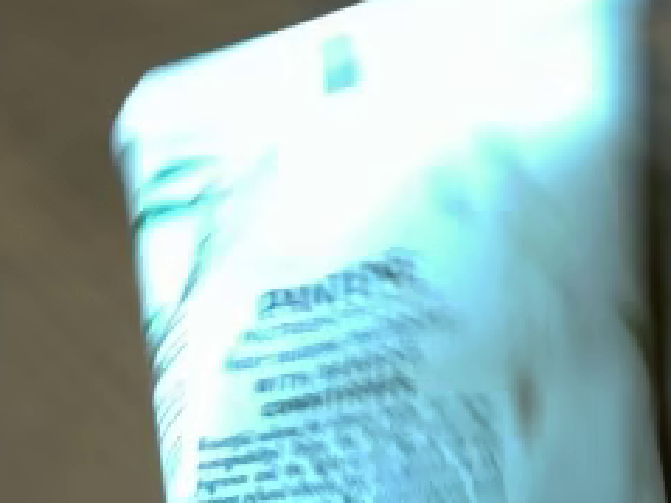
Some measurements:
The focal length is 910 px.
what is distance of point (46, 231) to the camera
(A) 28.7 cm
(B) 17.3 cm
Answer: B
hey which is further back, point (346, 465) or point (551, 40)
(A) point (551, 40)
(B) point (346, 465)
Answer: A
From this vantage point, how far off is point (428, 153)?
(A) 3.2 cm
(B) 11.3 cm
(C) 6.0 cm
(D) 1.7 cm
Answer: B
I want to know how far point (346, 465) is from point (428, 153).
(A) 6.5 cm
(B) 3.9 cm
Answer: B
Please estimate how far point (46, 231) lies from point (635, 251).
(A) 10.9 cm
(B) 22.8 cm
Answer: A
Looking at this photo, what's the depth of point (394, 355)?
(A) 10.2 cm
(B) 20.2 cm
Answer: A
Please compute the straight-line distance between point (551, 40) and point (574, 335).
(A) 1.0 cm
(B) 8.6 cm
(C) 2.0 cm
(D) 4.1 cm
Answer: D
